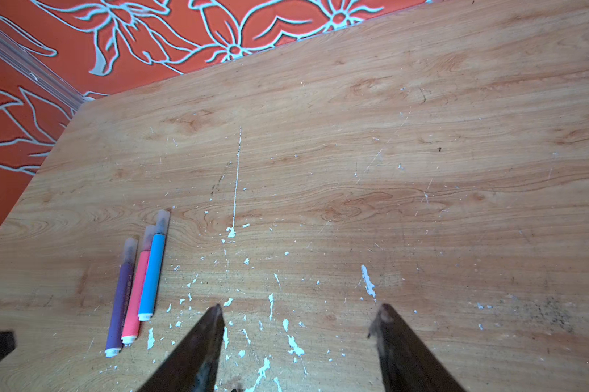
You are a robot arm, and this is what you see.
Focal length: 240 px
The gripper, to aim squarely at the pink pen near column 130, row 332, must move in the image down.
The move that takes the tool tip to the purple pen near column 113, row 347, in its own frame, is 21.3 cm left, 20.3 cm down and 11.0 cm forward.
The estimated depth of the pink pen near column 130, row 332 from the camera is 28.1 cm.
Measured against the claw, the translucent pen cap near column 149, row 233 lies left.
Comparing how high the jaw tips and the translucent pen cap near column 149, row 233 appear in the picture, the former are lower.
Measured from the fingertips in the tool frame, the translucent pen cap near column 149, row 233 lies 21.0 cm left, 13.4 cm down and 21.8 cm forward.
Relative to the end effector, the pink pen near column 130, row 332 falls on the left.
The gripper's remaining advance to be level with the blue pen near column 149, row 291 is 15.0 cm.
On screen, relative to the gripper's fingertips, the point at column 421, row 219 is higher.
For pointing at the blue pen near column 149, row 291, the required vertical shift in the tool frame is down.
